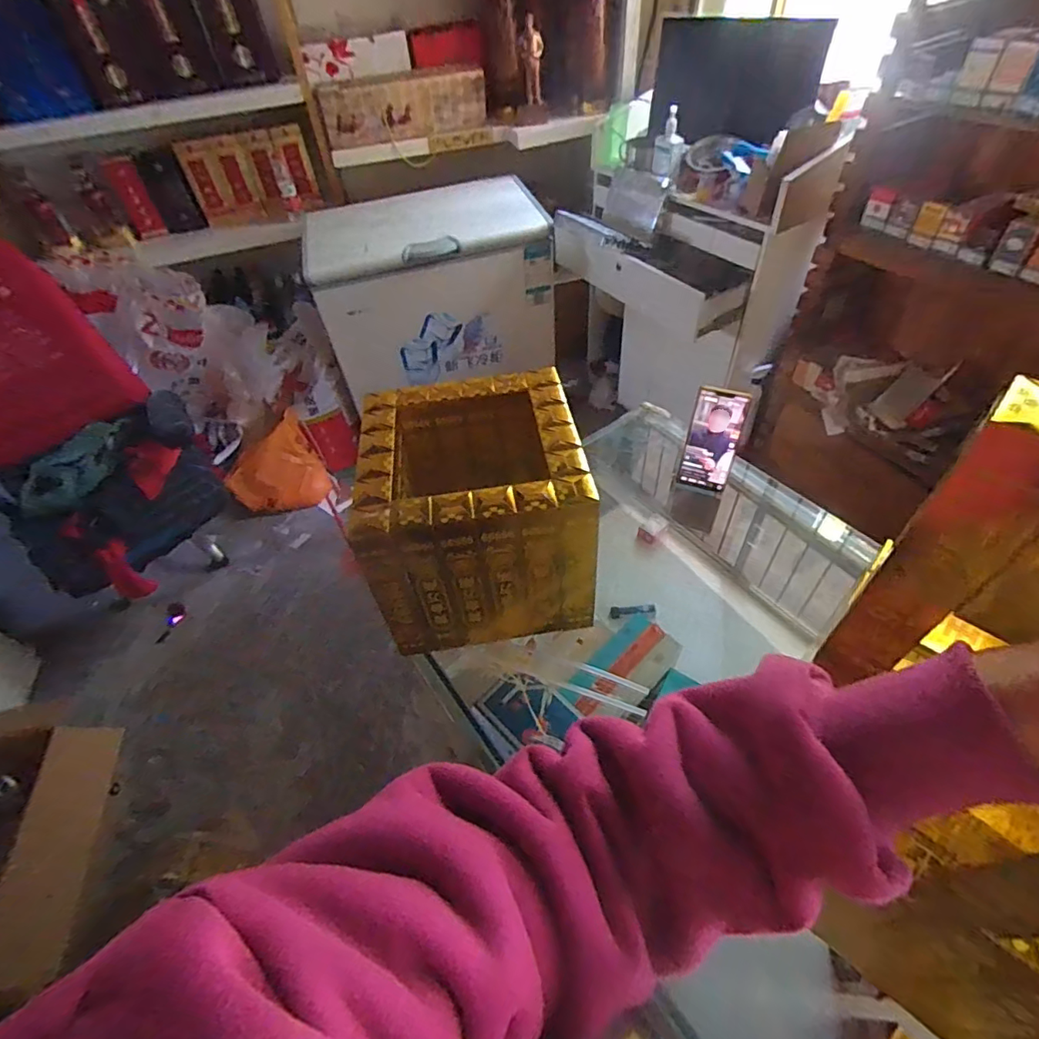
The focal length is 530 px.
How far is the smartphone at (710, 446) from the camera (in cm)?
79.4
